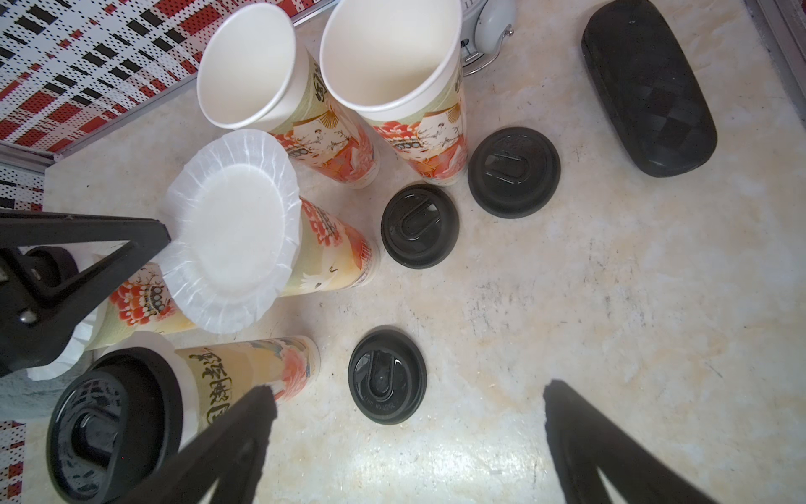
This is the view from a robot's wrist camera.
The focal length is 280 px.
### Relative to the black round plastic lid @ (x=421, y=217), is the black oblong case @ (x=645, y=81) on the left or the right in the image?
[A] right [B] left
[A]

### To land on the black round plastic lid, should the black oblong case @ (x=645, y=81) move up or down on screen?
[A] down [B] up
[A]

